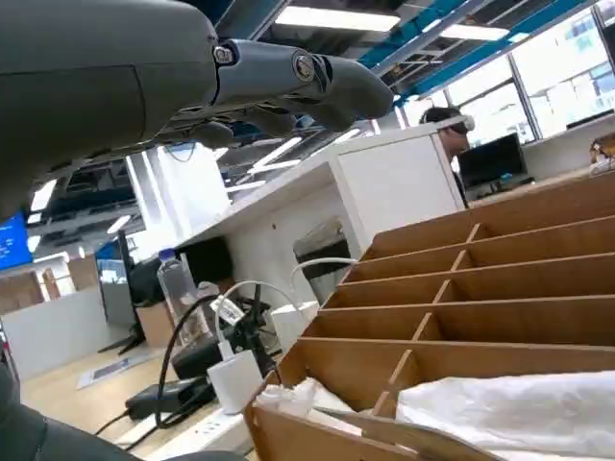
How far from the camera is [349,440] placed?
0.168 m

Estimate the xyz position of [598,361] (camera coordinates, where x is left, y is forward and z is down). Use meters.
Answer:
(-0.096, 0.141, 0.044)

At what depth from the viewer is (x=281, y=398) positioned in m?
0.240

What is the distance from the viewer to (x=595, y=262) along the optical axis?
177mm

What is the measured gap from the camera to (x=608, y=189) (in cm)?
20.8

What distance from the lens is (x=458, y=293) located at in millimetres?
224

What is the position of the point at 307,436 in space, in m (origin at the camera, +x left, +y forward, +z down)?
(0.000, 0.192, 0.097)

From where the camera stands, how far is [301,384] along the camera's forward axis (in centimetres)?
25.3

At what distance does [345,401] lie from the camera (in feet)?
0.793

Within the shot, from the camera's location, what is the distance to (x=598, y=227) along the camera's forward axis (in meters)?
0.194

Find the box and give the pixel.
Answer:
(539,289)
